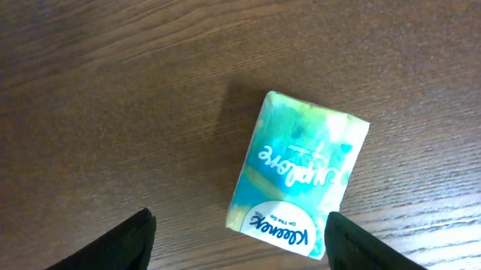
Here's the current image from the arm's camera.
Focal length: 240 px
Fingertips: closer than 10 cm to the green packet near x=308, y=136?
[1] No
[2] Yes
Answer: 2
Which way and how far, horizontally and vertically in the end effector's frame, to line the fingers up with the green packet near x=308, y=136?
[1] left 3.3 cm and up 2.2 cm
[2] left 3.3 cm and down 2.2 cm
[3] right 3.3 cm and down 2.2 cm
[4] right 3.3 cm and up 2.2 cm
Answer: 4
